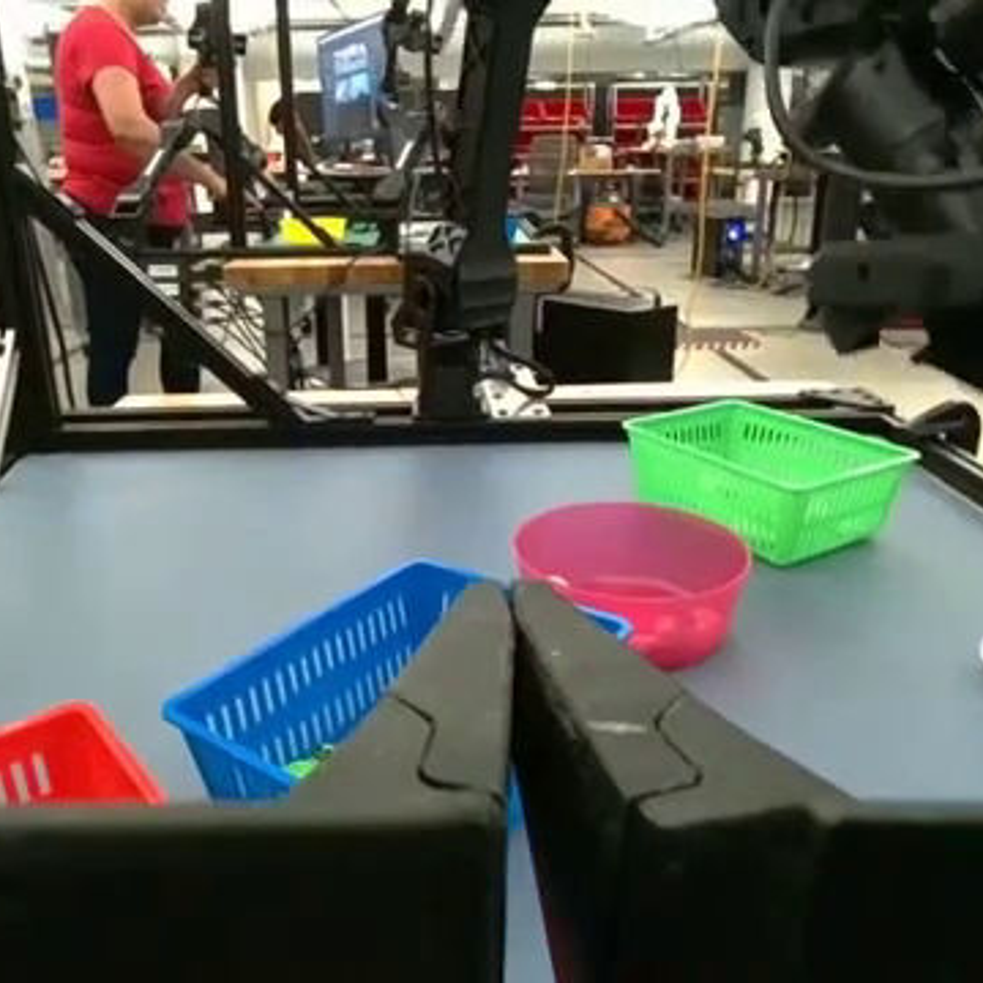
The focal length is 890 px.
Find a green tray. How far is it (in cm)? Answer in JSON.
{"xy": [752, 440], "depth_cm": 64.8}
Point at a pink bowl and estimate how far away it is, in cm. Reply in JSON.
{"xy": [634, 561], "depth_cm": 50.5}
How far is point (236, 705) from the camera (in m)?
0.33
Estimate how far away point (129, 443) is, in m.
0.79
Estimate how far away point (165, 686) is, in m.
0.43
